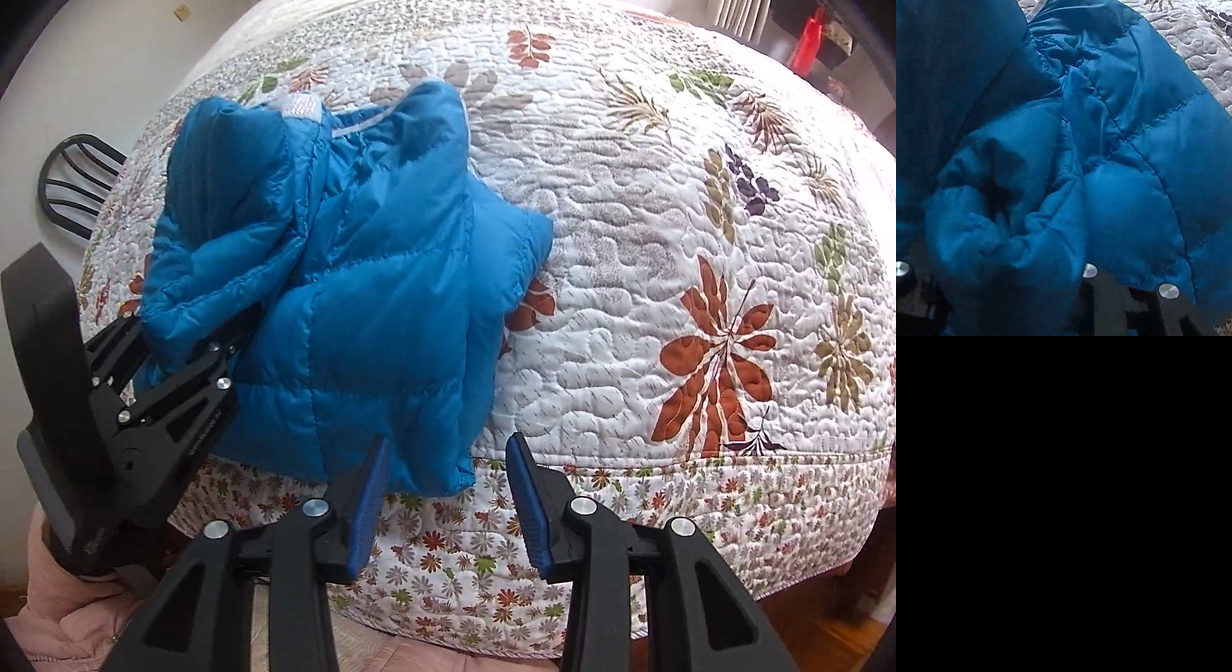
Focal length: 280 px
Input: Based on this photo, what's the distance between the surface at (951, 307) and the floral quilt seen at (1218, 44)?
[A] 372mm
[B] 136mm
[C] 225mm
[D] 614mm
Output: [A] 372mm
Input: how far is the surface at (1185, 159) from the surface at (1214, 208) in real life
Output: 28mm.
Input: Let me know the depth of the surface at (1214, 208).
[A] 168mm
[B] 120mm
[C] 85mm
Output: [B] 120mm
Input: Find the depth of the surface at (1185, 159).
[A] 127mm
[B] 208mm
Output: [A] 127mm
